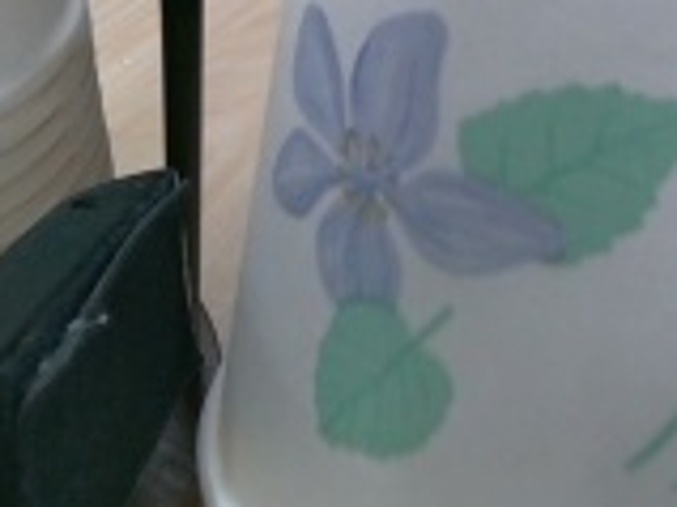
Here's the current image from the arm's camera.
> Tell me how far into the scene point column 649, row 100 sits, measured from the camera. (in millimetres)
About 50 mm
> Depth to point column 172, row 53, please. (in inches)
About 6 in
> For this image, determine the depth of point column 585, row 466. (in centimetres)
About 6 cm
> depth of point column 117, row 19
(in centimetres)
About 32 cm
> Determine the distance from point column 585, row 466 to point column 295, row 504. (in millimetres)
About 24 mm
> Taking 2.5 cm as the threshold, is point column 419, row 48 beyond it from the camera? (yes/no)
Yes
